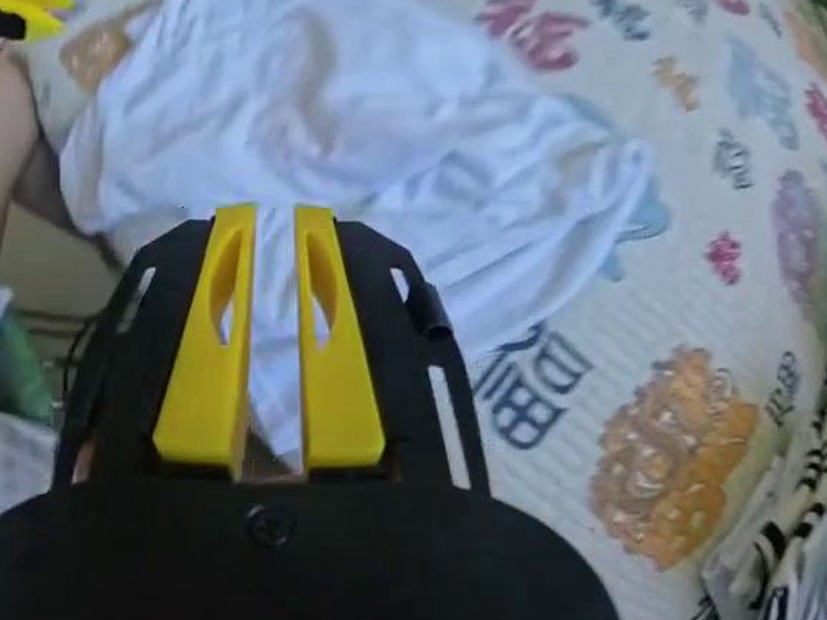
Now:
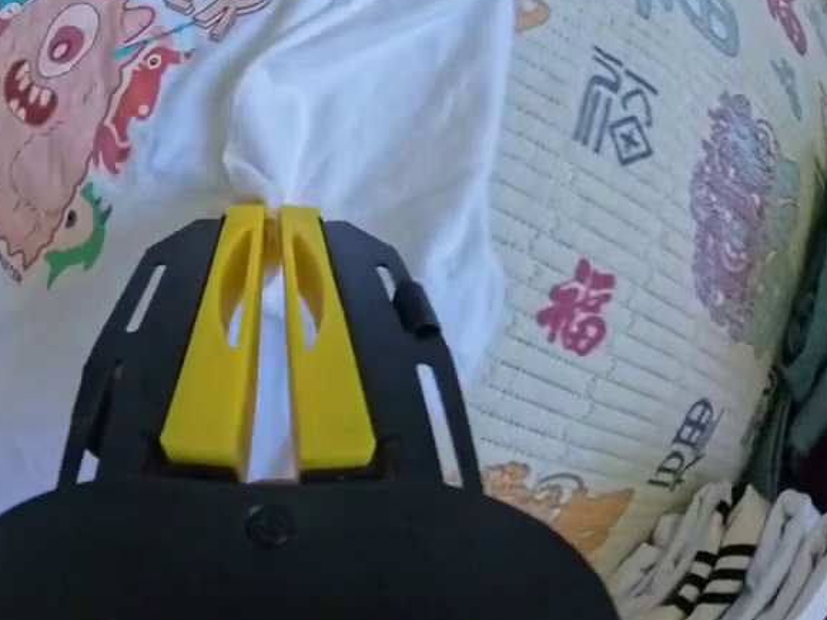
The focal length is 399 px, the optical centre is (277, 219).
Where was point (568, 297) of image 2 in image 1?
[720, 249]
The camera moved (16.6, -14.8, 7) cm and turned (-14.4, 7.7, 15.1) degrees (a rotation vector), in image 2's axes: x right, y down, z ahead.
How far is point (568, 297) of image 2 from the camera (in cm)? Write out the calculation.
Match in image 1: (720, 249)
Lens distortion: too large to triangulate
Estimated depth: about 15.0 cm
